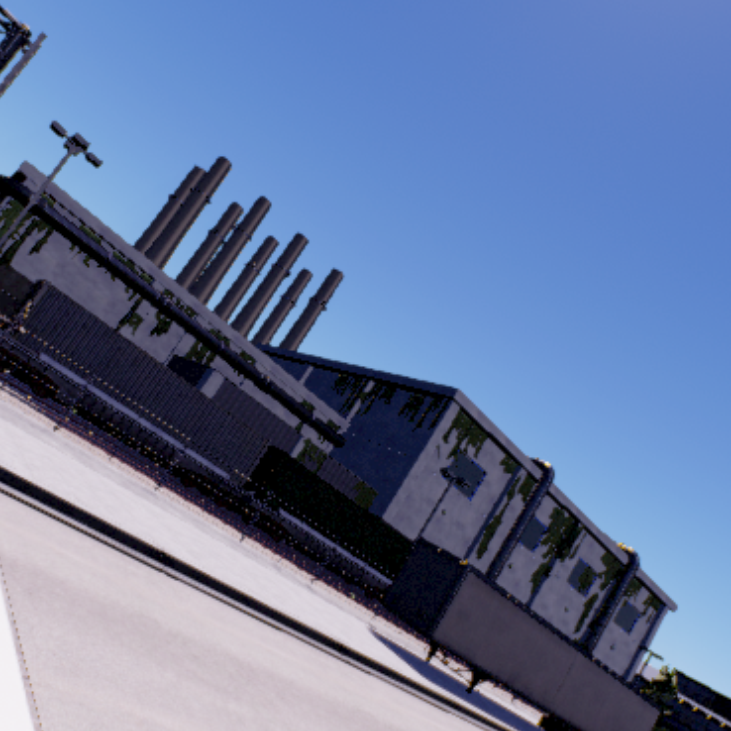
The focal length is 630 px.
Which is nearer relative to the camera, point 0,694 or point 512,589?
point 0,694

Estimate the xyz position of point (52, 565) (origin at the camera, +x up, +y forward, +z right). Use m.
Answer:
(-2.54, 7.47, -3.97)

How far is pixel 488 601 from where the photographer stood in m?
22.3

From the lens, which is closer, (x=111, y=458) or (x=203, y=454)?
(x=111, y=458)

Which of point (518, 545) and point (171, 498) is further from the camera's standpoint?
point (518, 545)

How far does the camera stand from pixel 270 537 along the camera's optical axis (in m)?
30.8

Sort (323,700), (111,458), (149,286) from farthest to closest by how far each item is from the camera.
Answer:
(149,286) → (111,458) → (323,700)

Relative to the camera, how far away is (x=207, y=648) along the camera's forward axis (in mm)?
8398

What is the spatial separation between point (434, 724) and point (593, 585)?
53.1 meters

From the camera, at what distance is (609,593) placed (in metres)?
63.1

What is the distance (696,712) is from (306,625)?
67385 millimetres

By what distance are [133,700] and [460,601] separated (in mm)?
17596

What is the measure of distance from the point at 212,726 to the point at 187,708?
0.31 metres

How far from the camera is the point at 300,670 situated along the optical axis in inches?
423

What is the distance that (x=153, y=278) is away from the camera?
42514mm

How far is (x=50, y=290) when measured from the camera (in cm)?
2342

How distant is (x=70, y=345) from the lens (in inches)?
946

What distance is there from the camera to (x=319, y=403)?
51696mm

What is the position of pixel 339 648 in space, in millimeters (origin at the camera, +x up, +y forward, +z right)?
(-6735, 14694, -653)

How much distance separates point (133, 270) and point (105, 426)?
15.1m

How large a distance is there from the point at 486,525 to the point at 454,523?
10.2 feet

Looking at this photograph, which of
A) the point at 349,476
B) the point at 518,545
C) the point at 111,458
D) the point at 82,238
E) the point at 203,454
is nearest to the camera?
the point at 111,458

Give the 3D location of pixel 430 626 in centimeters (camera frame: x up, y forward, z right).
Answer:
(-871, 2098, 208)
